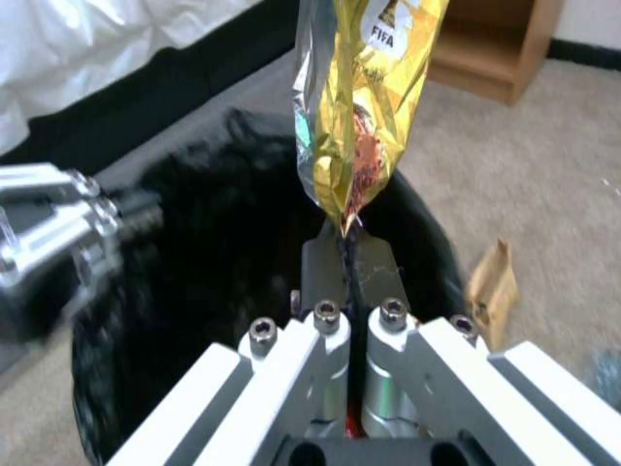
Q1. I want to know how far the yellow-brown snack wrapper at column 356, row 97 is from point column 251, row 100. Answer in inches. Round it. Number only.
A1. 28

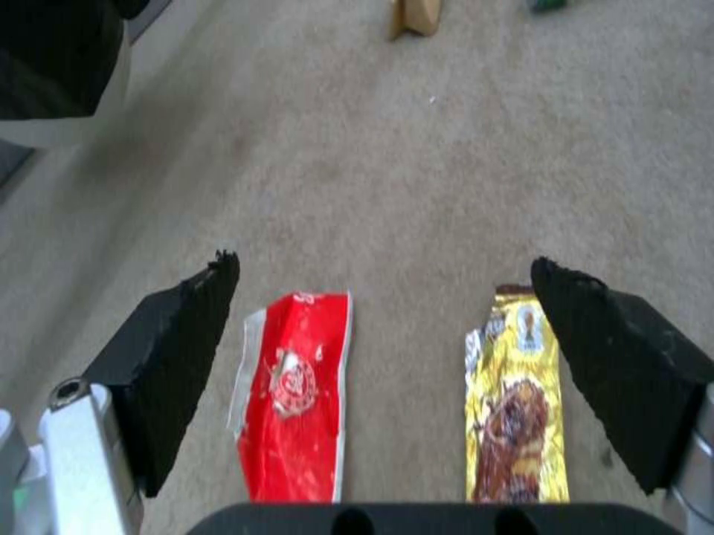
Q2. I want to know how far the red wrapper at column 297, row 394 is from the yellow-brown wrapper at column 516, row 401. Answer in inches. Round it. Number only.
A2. 7

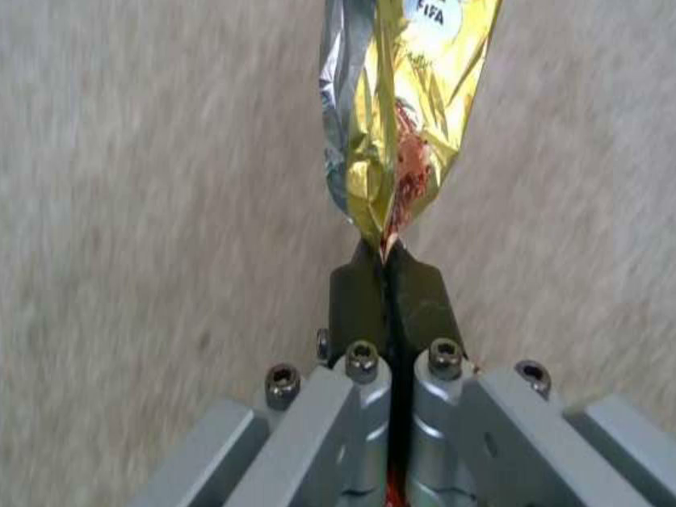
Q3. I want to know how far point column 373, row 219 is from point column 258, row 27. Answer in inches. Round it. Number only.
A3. 4

